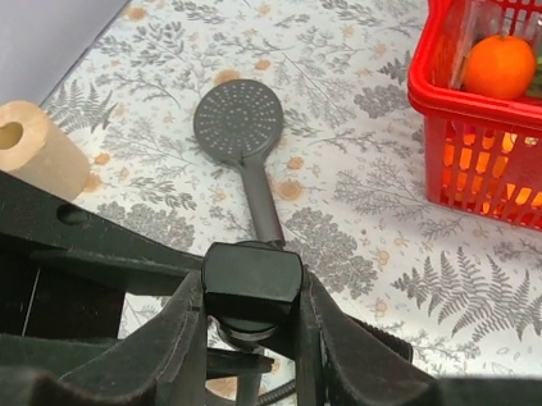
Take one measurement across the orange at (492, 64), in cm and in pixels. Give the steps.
Physical size ≈ 7.2 cm
Opposite edges: (467, 60), (533, 73)
Size in pixels = √((533 - 467)² + (73 - 60)²) = 67 px
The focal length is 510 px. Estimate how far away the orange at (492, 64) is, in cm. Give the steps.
Depth = focal length · physical size / size in pixels = 510 · 7.2 / 67 = 54.8 cm
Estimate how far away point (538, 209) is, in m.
0.50
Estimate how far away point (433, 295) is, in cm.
55.0
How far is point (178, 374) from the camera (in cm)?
7.8
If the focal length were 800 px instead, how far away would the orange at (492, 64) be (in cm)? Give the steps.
Depth = focal length · physical size / size in pixels = 800 · 7.2 / 67 = 86.0 cm
